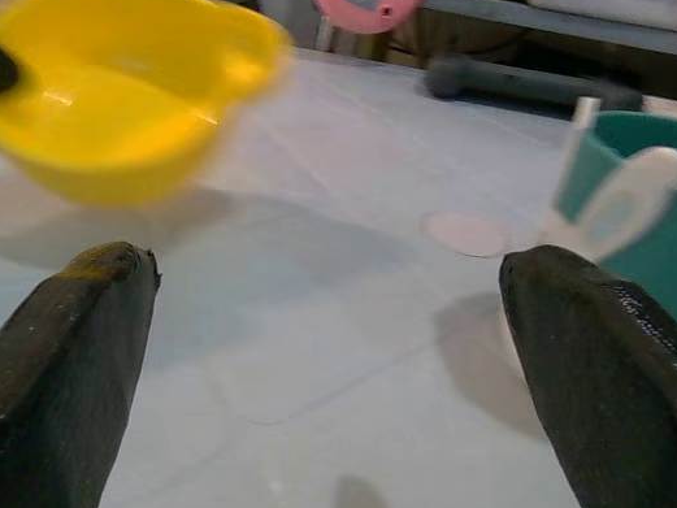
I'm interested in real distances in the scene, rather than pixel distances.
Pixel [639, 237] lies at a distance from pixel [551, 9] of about 19.1 in.
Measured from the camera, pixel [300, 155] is 13.6 in away.
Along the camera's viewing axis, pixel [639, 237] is 5.6 in out.
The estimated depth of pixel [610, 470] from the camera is 2.8 in.
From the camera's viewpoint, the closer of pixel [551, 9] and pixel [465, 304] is pixel [465, 304].
